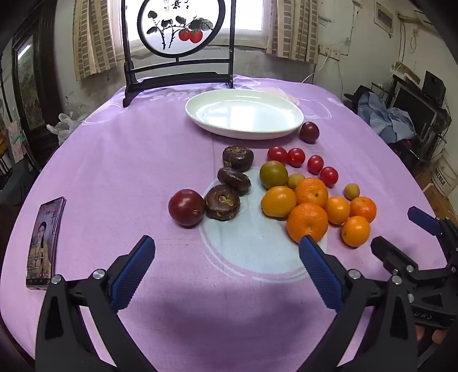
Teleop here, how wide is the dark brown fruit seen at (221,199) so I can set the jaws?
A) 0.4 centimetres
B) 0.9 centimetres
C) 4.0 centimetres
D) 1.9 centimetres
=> C
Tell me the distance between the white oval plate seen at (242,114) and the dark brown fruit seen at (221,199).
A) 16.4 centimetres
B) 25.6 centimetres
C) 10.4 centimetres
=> B
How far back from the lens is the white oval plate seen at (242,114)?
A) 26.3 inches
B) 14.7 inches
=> B
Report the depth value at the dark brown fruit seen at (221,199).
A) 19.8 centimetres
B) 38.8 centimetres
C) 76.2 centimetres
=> A
